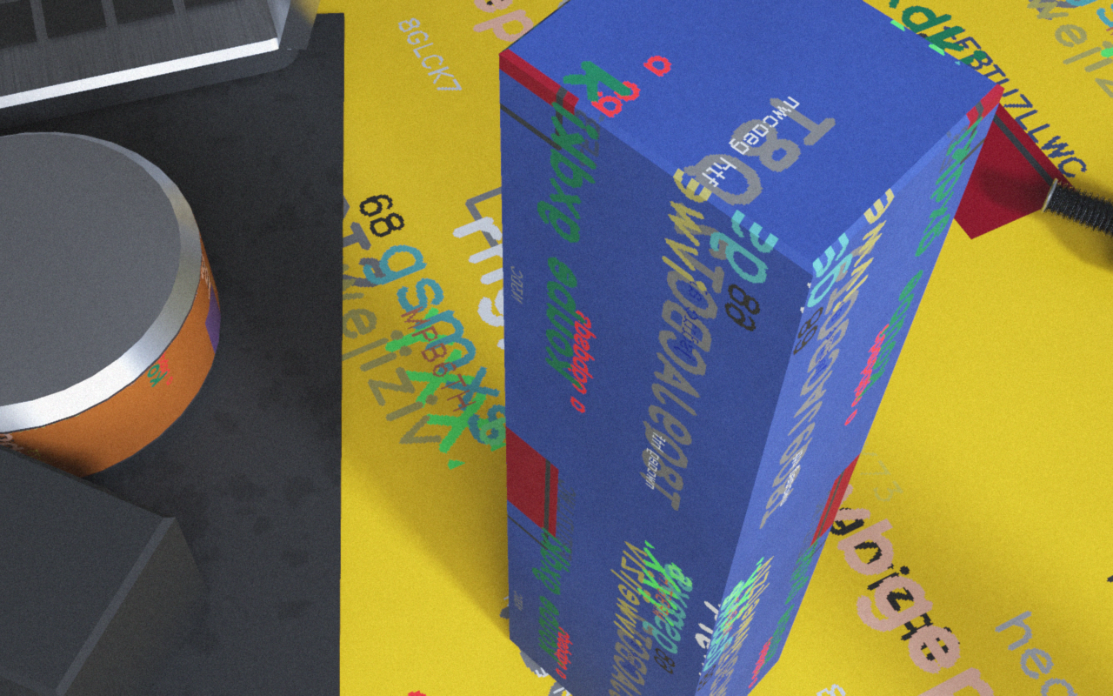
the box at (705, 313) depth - 185 millimeters
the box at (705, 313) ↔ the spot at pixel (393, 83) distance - 260 millimeters
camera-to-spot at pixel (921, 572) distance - 349 millimeters
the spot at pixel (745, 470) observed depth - 204 millimeters
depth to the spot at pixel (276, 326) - 380 millimeters
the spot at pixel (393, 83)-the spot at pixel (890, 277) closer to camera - the spot at pixel (890, 277)
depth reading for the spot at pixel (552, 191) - 193 millimeters
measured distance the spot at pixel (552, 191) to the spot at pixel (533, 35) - 21 millimeters
